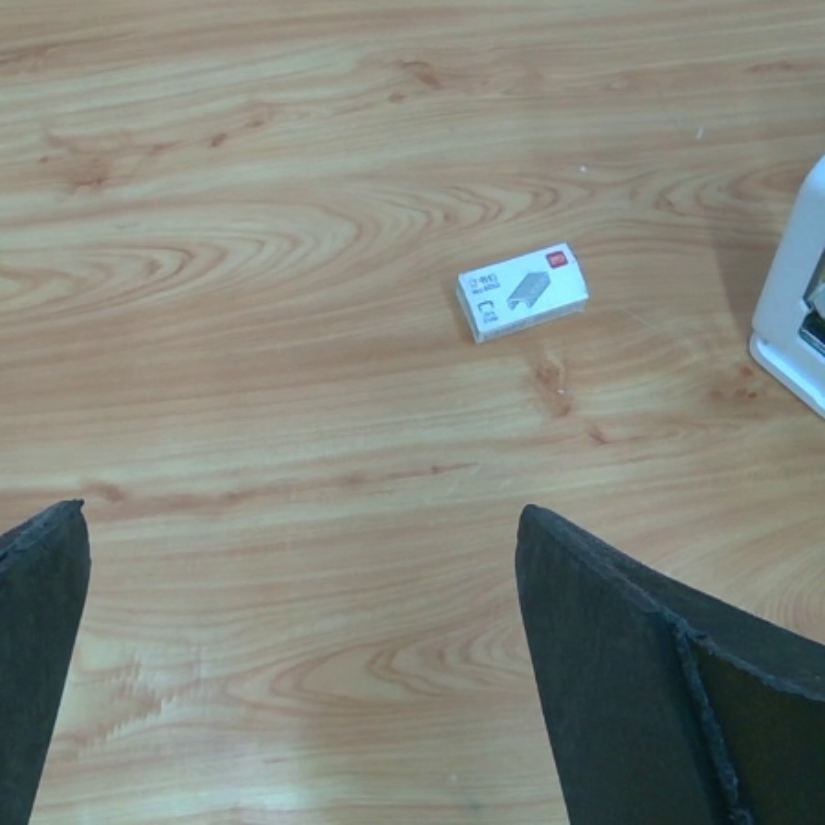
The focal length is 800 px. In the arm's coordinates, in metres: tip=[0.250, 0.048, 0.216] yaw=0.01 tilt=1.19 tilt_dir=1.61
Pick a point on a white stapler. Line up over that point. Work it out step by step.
White stapler: pixel (814, 351)
Going straight down, the gripper lands at: (336, 605)
Gap right in the picture ≈ 0.209 m
Gap up in the picture ≈ 0.107 m
Picture right, in the arm's axes = (cos(yaw), sin(yaw)) = (cos(0.01), sin(0.01)) = (1.000, 0.010)
Picture up, in the arm's axes = (-sin(yaw), cos(yaw)) = (-0.010, 1.000)
Move = gap right × picture right + gap up × picture up = 0.209 × (1.000, 0.010) + 0.107 × (-0.010, 1.000) = (0.208, 0.109) m
New position = tip + move = (0.250, 0.048) + (0.208, 0.109) = (0.458, 0.157) m
Distance to move = √(0.208² + 0.109²) = 0.235 m
Lined up before the move (within 0.02 m)? 0.235 ≥ 0.02, so no
